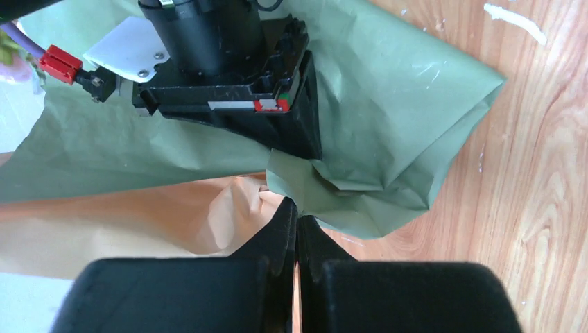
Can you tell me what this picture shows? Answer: A black robotic gripper presses on a crumpled sheet of green paper with an orange-toned sheet beside it, over a wood-grain surface, with dark gripper fingers at the bottom edge.
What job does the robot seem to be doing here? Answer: It seems to be handling or folding sheets of paper, perhaps for wrapping.
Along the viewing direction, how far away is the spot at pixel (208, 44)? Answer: Roughly 15.2 cm from the viewpoint.
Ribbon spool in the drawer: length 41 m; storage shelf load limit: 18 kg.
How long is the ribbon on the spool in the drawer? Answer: 41 m
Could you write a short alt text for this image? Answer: Robot grippers working with green and peach-coloured paper on a wood-grain surface.
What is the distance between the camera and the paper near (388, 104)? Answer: The depth is 19.1 cm.
